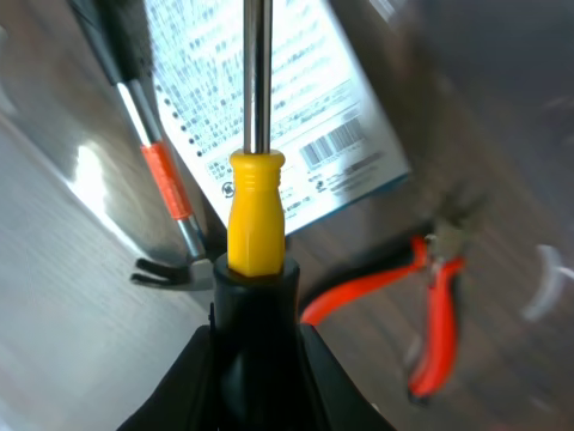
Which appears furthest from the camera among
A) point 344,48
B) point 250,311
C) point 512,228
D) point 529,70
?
point 512,228

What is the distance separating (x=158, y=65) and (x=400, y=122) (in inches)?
4.06

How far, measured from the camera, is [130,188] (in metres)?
0.18

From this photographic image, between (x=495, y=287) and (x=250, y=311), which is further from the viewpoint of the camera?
(x=495, y=287)

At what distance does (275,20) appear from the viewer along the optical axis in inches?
5.25

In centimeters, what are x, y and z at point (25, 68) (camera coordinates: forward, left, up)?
(16.6, 11.9, 6.7)

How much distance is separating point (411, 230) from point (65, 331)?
0.19 meters

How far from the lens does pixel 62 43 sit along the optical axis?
0.16 m

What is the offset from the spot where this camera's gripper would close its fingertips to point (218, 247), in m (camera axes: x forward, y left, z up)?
(0.086, 0.023, 0.020)

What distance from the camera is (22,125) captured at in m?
0.17

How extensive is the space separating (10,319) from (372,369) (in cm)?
20.4

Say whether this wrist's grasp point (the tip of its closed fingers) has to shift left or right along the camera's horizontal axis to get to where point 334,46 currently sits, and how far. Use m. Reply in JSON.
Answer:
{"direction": "right", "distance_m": 0.026}

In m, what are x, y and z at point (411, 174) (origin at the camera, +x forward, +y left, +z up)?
(0.180, -0.056, 0.019)

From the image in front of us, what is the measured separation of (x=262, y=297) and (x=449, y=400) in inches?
7.52

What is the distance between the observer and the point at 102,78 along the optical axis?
167 millimetres

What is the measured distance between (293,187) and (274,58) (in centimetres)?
4.7

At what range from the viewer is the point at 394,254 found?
0.19m

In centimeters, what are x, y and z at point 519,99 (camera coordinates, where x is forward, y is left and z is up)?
(17.1, -9.7, 4.8)

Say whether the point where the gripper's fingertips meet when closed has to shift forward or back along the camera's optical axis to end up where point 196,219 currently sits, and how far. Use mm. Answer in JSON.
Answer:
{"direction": "forward", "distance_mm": 73}

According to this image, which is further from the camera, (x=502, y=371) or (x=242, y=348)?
(x=502, y=371)

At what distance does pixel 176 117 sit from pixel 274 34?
0.152 ft

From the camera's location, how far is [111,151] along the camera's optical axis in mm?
177

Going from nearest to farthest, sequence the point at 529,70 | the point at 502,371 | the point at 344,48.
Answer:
the point at 344,48
the point at 529,70
the point at 502,371

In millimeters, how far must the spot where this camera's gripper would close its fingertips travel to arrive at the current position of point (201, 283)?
94

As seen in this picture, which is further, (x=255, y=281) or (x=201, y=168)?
(x=201, y=168)

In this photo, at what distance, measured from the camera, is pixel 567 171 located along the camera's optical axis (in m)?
0.18

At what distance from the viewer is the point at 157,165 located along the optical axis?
0.15 metres
